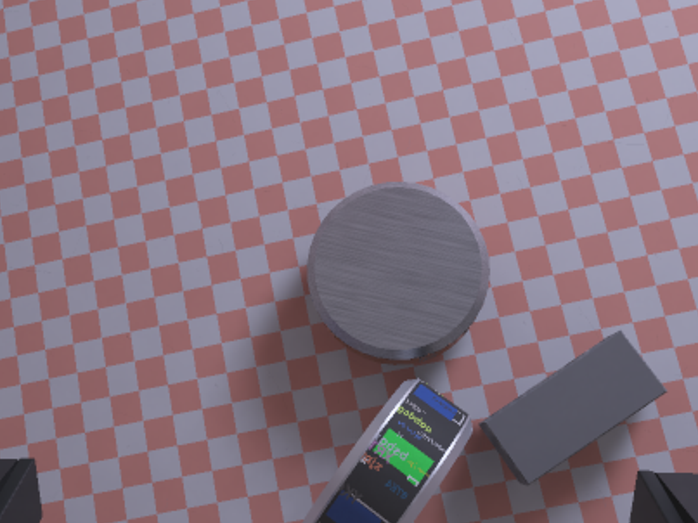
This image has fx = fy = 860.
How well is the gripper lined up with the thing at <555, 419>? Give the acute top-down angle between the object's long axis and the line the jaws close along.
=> 34°
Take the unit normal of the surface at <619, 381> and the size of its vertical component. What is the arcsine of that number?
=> 90°
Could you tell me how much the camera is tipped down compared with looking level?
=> 77°
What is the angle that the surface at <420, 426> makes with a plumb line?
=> 54°
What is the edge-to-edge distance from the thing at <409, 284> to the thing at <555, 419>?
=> 3.7 cm
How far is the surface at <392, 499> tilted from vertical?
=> 84°
